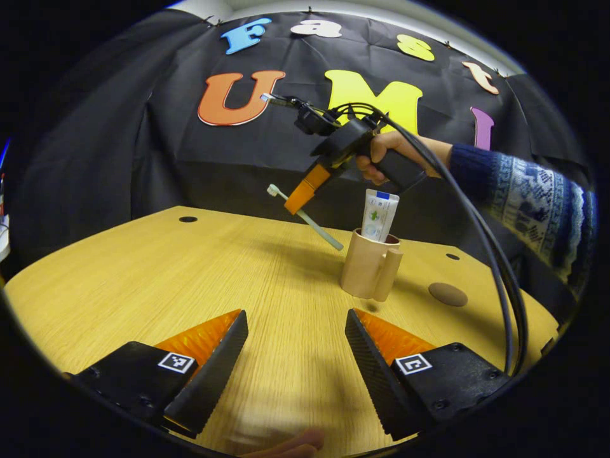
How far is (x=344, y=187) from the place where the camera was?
1.882ft

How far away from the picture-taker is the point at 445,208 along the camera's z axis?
58.8cm

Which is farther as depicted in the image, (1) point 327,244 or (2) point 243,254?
(1) point 327,244

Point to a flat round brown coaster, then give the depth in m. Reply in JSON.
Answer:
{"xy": [447, 293], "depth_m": 0.297}

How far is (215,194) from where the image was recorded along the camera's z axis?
1.934ft

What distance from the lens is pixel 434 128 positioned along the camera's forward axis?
507 millimetres

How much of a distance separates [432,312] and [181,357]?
1.039 feet

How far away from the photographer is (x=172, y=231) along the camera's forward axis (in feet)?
1.241

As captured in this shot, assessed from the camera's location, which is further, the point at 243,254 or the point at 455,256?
the point at 455,256

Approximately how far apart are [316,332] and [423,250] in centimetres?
49.4

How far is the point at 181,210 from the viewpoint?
0.543m

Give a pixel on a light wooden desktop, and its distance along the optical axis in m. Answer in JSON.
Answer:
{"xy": [164, 280], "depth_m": 0.213}

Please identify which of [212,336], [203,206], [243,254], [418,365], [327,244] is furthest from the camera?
[203,206]

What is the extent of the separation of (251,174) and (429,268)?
0.561 m

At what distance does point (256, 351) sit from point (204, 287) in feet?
0.392

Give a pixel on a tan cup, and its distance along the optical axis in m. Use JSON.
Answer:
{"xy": [370, 273], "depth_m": 0.257}

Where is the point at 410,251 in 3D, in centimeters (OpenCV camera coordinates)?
(29.9, 7.0, 51.6)

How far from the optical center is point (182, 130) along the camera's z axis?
515mm

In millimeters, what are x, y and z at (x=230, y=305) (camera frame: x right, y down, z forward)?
(-84, 98, 205)

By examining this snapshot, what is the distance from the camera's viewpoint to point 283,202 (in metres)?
0.597
